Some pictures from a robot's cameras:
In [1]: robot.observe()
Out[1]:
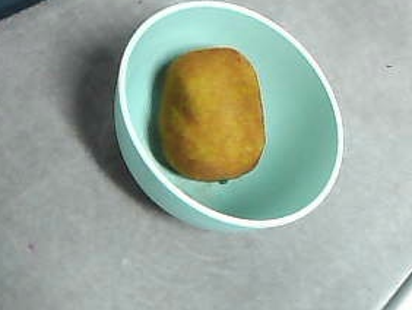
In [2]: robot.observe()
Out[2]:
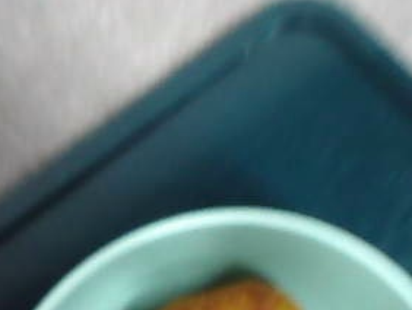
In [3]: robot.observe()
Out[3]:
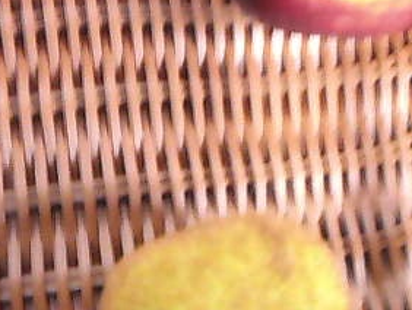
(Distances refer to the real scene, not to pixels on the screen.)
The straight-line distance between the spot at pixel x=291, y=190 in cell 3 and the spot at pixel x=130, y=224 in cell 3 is 0.044 metres.
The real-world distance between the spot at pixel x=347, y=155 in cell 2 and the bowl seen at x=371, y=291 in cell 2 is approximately 0.076 metres.
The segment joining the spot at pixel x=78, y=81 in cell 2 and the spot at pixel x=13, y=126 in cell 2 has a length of 0.028 metres.
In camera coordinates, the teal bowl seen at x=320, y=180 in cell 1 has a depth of 0.336 metres.
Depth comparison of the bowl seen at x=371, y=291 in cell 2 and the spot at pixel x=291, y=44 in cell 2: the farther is the spot at pixel x=291, y=44 in cell 2.
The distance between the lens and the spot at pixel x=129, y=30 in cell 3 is 0.175 metres.
